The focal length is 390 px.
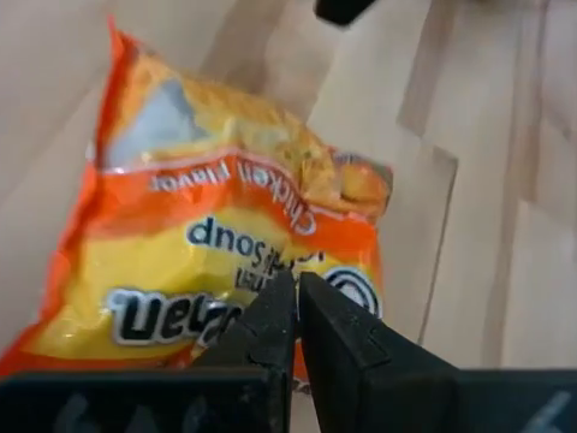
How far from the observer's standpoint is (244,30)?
19.5 centimetres

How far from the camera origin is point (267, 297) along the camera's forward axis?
0.281ft

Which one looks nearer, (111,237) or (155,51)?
(111,237)

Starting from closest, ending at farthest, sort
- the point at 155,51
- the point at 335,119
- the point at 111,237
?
the point at 111,237, the point at 155,51, the point at 335,119

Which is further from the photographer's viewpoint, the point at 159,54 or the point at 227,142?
the point at 159,54

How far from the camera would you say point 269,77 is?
7.54 inches

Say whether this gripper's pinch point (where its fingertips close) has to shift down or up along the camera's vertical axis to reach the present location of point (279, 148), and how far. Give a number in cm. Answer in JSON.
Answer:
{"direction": "up", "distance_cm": 4.3}

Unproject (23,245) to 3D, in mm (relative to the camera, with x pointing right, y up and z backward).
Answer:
(-91, -10, -127)

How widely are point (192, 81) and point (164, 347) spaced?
8.4 centimetres

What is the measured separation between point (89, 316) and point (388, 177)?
0.136 metres

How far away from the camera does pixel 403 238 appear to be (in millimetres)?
191

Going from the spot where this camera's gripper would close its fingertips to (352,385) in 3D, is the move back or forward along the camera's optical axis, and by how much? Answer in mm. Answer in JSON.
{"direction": "back", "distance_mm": 48}

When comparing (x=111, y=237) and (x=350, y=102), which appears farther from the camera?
(x=350, y=102)

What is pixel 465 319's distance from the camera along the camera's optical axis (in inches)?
7.48

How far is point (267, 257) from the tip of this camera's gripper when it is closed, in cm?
1.4

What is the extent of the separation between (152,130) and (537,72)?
28.4cm

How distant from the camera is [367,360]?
0.061 metres

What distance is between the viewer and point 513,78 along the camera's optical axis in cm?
27.1

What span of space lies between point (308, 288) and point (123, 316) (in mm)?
46

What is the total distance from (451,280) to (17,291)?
0.603 ft

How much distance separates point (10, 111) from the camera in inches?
5.47

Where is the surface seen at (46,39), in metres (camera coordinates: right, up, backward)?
(-0.100, 0.073, -0.153)

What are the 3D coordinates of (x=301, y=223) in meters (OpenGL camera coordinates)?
(0.004, -0.002, -0.136)

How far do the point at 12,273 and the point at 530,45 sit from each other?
1.138 ft

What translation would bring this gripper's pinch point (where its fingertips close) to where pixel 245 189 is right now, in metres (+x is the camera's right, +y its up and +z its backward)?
(-0.015, 0.028, -0.005)

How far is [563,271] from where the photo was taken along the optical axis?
0.748 ft

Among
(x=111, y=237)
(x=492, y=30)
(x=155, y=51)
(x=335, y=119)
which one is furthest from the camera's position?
(x=492, y=30)
